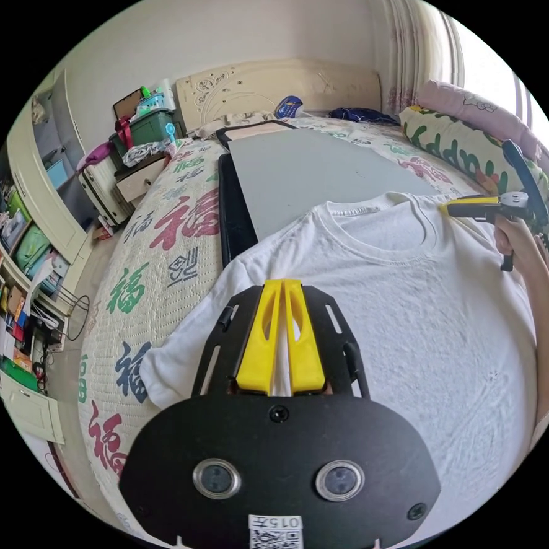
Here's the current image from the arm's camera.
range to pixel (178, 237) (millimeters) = 289
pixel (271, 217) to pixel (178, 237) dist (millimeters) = 177
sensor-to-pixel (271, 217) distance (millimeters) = 256
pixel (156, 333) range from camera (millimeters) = 179
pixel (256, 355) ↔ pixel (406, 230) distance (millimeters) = 265
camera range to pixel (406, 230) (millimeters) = 206
